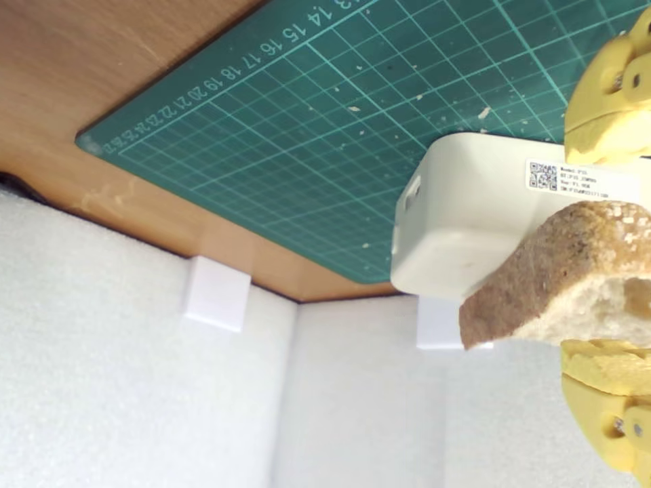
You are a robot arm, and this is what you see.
From the lens, pixel (546, 34) is about 20 cm away.
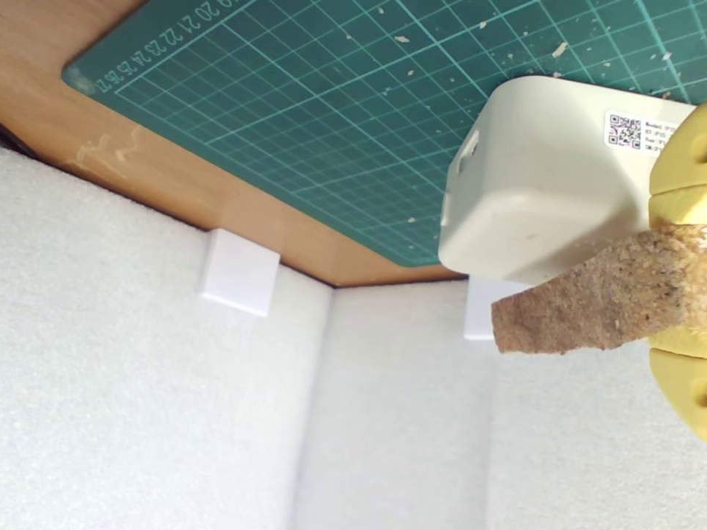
From the lens, pixel (512, 168) is about 23 cm away.
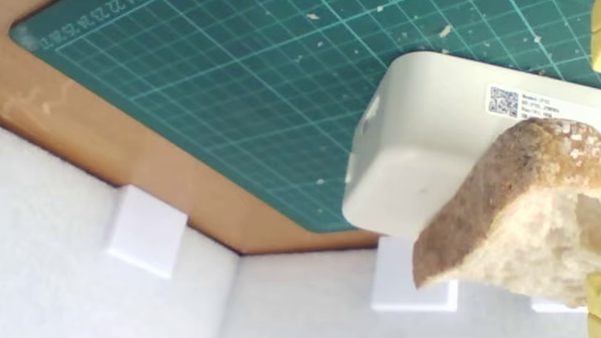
From the lens, pixel (285, 91) is about 37 cm away.
